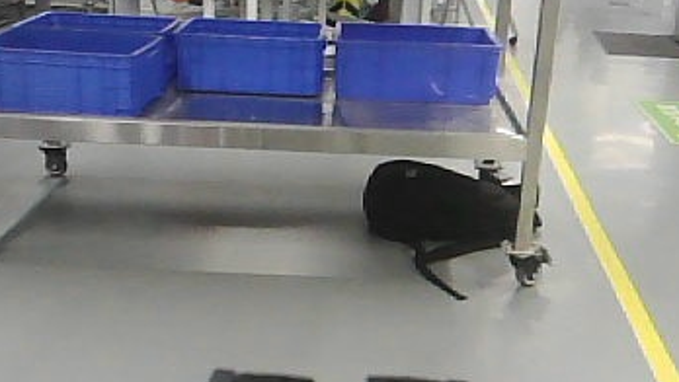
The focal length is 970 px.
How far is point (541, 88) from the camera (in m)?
2.251
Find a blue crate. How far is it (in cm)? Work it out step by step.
Pixel: (385, 63)
Edge pixels: (336, 60), (498, 67)
Span in pixels = √((498 - 336)² + (67 - 60)²) = 162 px
Real span ≈ 43.4 cm
Depth = focal length · real span / span in pixels = 970 · 43.4 / 162 = 259.9 cm
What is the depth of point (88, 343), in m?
2.068
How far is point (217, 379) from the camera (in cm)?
10.7
